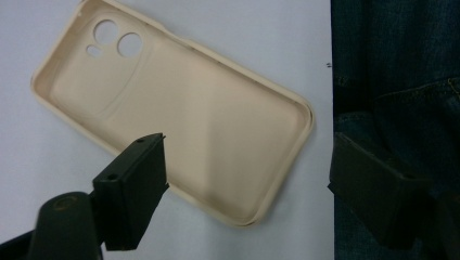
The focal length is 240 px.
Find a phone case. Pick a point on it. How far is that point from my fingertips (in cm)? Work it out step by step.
Where the fingertips would meet: pixel (249, 145), depth ≈ 11.4 cm
Phone case: pixel (179, 118), depth ≈ 15.0 cm
Forward = object depth - fingertip depth = 15.0 - 11.4 = 3.6 cm
Right of the fingertips ≈ -4.1 cm
Down from the fingertips ≈ -1.5 cm
Straight-line distance = sqrt(forward^2 + right^2 + down^2) = sqrt(3.6^2 + (-4.1)^2 + (-1.5)^2) = 5.7 cm
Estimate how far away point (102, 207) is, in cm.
6.5
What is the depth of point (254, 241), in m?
0.135
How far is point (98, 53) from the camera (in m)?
0.162
